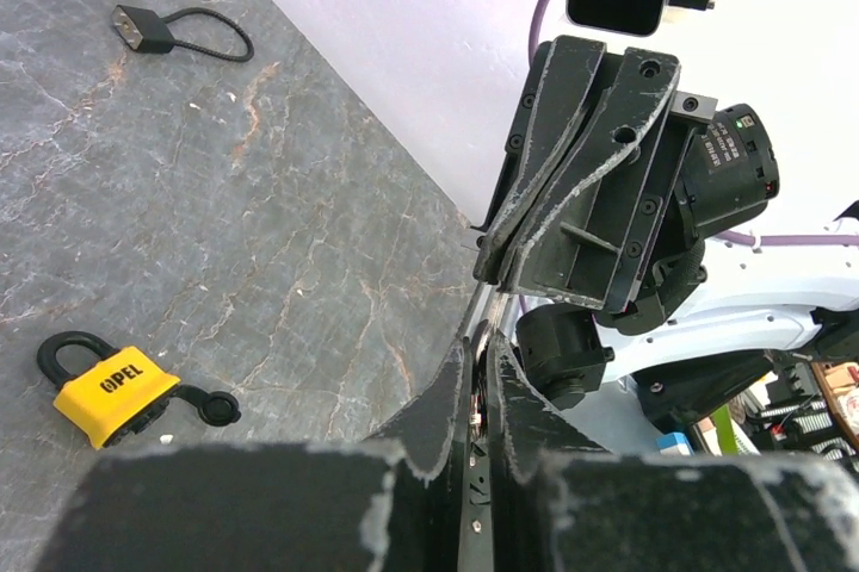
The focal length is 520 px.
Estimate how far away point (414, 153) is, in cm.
71.2
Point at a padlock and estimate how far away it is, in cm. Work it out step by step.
Position in the image: (112, 399)
Opposite edges: (107, 446), (150, 360)
Size in the image = √((150 - 107)² + (446 - 360)²) = 96 px
Real size ≈ 4.9 cm
Depth = focal length × real size / size in the image = 520 × 4.9 / 96 = 26.5 cm
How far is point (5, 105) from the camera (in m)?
0.325
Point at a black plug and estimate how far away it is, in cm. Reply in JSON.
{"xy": [140, 26], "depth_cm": 41.0}
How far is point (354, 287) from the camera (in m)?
0.483
